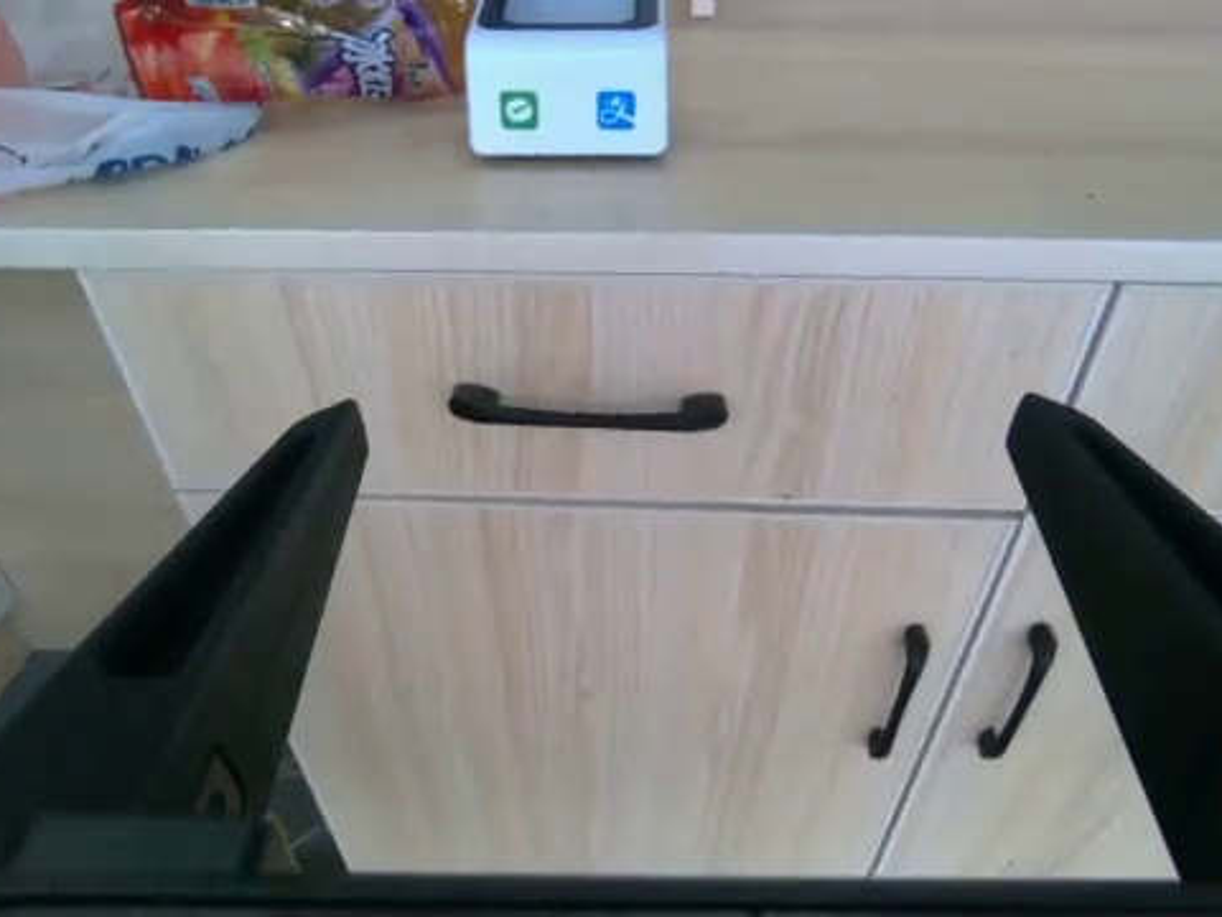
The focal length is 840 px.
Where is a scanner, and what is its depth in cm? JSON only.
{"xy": [566, 77], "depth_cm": 39.4}
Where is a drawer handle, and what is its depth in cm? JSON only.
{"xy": [586, 413], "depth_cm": 41.9}
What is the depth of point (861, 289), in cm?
37.2
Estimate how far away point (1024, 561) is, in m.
0.493
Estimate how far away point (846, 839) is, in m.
0.730
